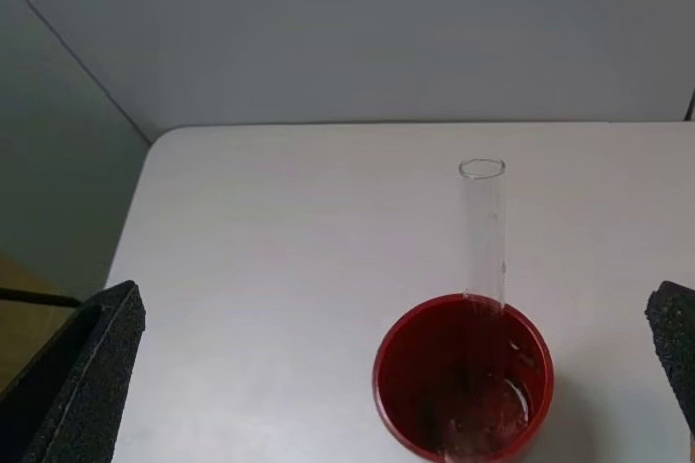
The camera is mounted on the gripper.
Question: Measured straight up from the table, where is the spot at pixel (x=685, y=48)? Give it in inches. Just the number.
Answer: 2.7

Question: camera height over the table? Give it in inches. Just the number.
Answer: 15.1

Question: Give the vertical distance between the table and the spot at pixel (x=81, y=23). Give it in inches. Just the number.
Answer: 4.6

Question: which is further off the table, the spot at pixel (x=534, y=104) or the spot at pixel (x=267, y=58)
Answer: spot at pixel (x=267, y=58)

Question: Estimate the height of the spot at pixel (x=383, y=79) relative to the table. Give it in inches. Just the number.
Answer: 2.0

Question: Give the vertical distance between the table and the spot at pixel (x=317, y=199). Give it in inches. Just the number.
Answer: 0.0

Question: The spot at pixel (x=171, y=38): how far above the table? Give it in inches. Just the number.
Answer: 3.9

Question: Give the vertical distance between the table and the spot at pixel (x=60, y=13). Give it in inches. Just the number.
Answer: 5.0

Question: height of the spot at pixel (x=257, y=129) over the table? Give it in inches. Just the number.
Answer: 0.0

